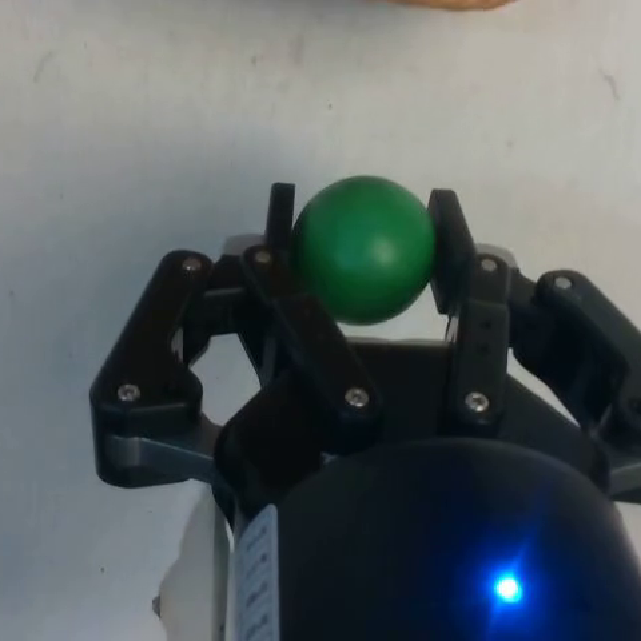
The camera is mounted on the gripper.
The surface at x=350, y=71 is 0.0 cm above the tabletop.
